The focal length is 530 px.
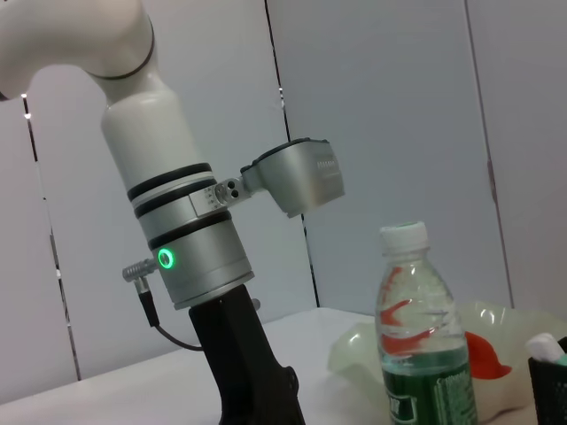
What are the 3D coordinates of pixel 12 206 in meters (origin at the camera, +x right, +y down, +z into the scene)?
(-0.388, -0.011, 0.760)

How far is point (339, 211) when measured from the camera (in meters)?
0.85

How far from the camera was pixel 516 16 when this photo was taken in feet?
1.79

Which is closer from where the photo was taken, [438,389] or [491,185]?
[438,389]

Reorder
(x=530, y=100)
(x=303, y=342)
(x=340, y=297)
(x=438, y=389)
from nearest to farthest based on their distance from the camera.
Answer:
(x=438, y=389) < (x=530, y=100) < (x=303, y=342) < (x=340, y=297)

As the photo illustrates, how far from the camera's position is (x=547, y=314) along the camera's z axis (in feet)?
1.66

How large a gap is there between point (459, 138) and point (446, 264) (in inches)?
6.28

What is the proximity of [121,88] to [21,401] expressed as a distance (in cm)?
53.9

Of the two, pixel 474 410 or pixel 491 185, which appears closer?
pixel 474 410

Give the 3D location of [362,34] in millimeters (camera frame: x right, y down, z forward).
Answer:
(100, -246, 739)

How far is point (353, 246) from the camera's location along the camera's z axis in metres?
0.84

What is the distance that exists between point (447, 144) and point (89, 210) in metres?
0.52

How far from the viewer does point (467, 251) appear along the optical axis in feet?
2.13

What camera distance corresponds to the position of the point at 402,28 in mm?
677

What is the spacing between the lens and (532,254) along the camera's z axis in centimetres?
57.6

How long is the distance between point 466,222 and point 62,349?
1.920 ft

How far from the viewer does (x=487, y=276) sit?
63.0 centimetres

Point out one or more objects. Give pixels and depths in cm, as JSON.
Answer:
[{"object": "bottle", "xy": [424, 336], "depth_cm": 35.0}]
